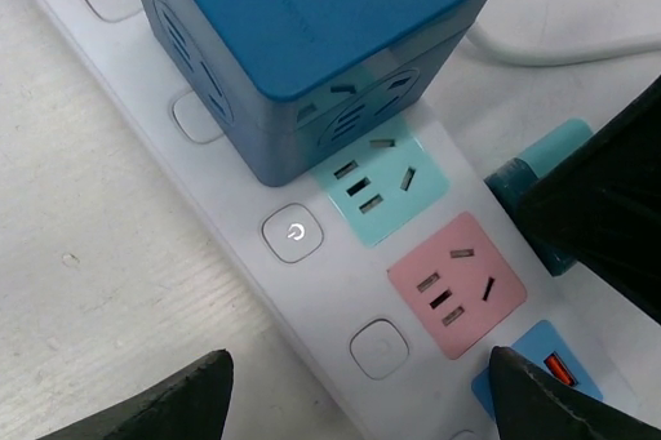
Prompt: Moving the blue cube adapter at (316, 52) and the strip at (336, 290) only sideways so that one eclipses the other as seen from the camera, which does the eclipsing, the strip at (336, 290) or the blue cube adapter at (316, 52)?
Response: the blue cube adapter

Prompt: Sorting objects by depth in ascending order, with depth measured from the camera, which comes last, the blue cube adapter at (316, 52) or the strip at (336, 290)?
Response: the strip

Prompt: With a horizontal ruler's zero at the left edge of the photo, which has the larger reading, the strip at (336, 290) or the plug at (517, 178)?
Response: the plug

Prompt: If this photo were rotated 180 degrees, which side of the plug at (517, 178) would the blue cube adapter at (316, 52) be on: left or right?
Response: right

